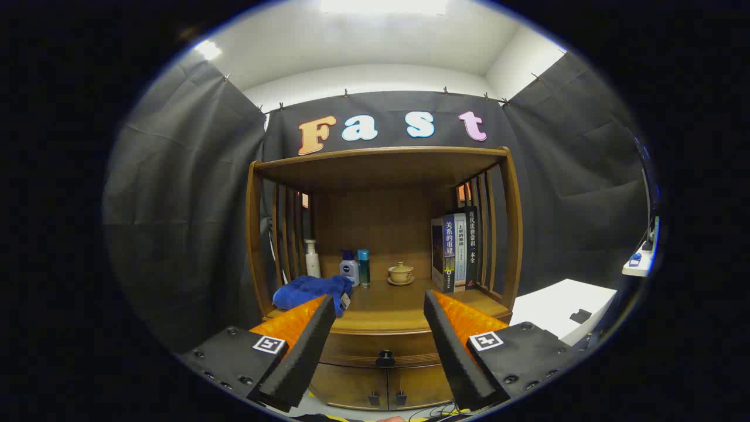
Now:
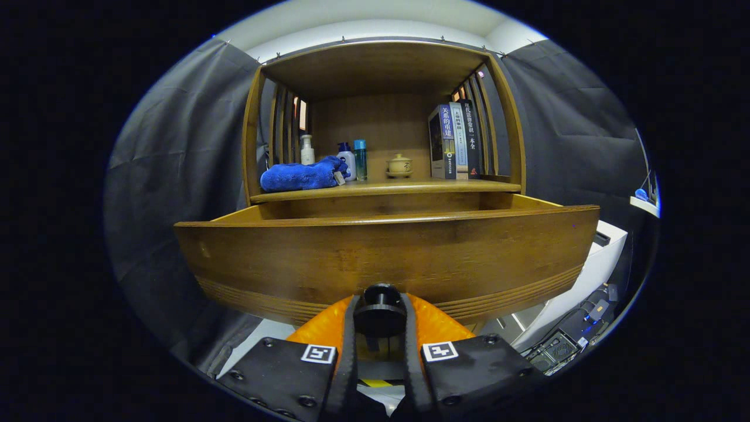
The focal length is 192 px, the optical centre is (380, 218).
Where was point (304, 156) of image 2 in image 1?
[309, 261]
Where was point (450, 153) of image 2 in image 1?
[450, 270]
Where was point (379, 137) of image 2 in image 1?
[382, 237]
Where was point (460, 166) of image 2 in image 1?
[458, 281]
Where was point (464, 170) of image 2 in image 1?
[461, 283]
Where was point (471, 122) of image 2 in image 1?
[473, 235]
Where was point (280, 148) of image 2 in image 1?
[286, 256]
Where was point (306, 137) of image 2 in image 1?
[309, 242]
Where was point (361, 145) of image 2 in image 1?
[364, 256]
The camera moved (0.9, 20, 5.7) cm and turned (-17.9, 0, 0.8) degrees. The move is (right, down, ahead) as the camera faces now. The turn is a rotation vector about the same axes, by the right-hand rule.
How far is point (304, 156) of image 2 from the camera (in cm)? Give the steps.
Same point in image 1: (309, 261)
Lens distortion: too large to triangulate
Depth ≈ 54.7 cm
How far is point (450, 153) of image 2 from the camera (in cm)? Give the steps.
Same point in image 1: (450, 270)
Lens distortion: too large to triangulate
Depth ≈ 45.7 cm
